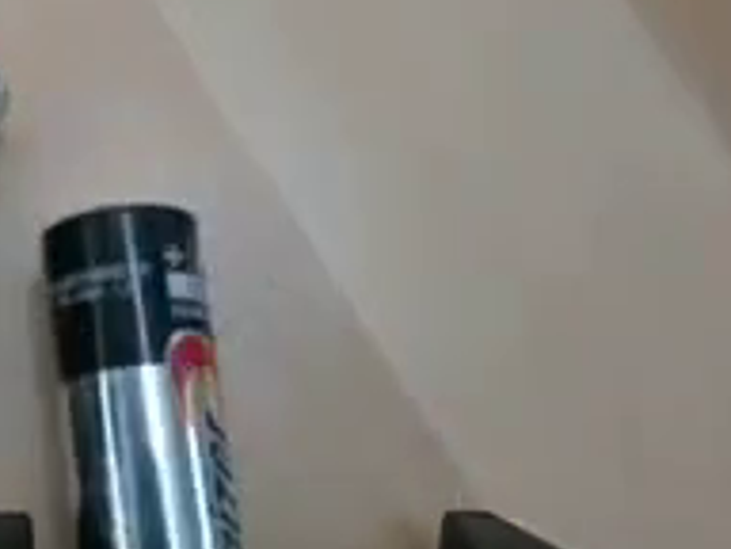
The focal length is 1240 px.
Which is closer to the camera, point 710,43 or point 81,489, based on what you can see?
point 81,489

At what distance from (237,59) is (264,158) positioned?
1.0cm

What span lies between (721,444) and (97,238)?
6.3 centimetres

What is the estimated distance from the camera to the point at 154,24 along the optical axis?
0.397 feet

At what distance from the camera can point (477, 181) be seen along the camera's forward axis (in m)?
0.125

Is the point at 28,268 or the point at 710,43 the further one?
the point at 710,43

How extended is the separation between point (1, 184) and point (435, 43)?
0.150 feet

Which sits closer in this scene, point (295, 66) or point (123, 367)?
point (123, 367)

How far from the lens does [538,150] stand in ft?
0.419

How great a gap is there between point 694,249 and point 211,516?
0.187 feet

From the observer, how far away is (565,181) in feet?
0.419

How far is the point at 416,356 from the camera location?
0.390ft

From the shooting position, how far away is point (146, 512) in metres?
0.098

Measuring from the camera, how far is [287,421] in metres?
0.114

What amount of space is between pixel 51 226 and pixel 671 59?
0.218 ft

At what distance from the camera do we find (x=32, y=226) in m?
0.112

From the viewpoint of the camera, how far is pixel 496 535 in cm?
10.0

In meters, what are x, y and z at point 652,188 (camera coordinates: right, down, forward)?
(0.027, -0.008, 0.130)

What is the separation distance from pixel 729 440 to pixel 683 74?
0.037 m

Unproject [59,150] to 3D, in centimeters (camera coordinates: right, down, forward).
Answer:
(-2.9, -1.2, 11.5)

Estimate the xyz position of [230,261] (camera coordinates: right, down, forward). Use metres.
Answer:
(-0.013, -0.001, 0.117)
